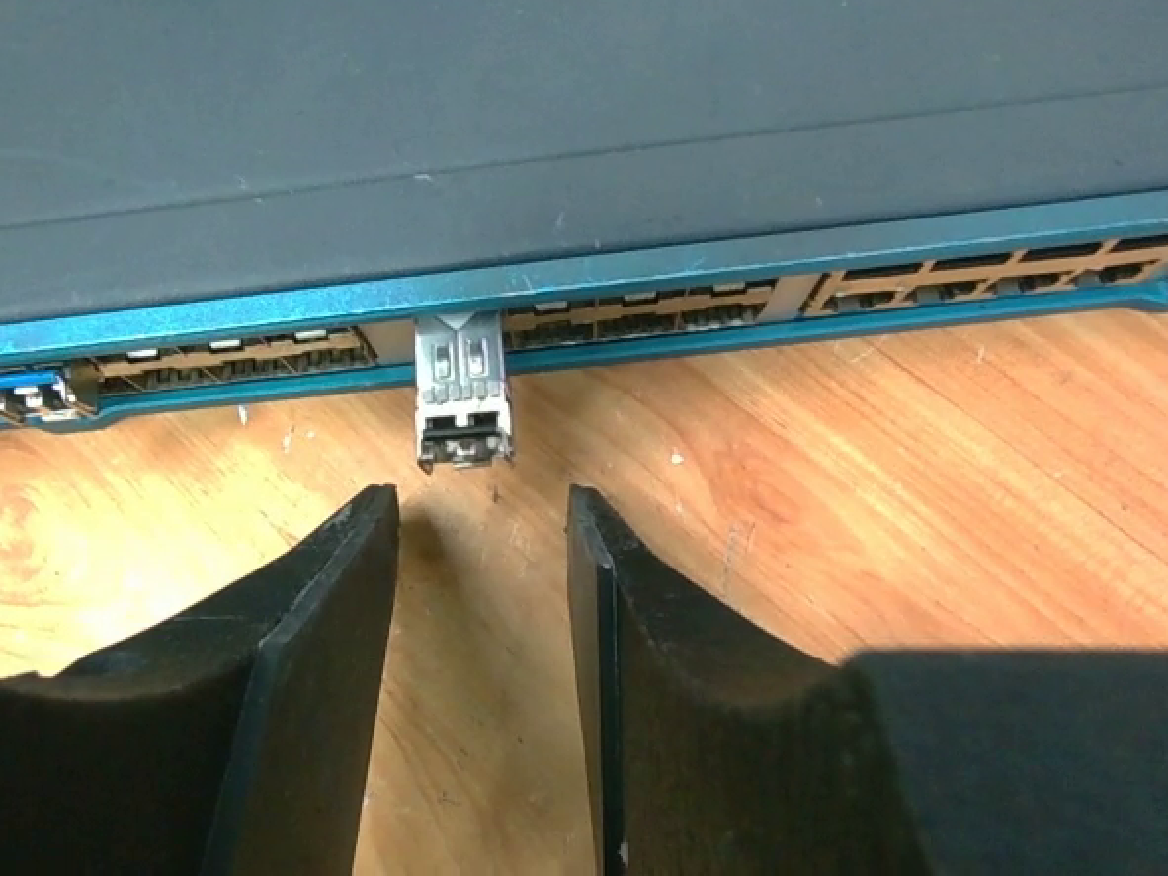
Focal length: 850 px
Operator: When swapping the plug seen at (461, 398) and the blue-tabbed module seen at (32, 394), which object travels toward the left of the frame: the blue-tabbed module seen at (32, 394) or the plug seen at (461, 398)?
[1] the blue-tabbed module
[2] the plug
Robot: 2
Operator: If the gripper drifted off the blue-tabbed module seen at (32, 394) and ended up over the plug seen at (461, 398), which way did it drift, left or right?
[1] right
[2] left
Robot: 1
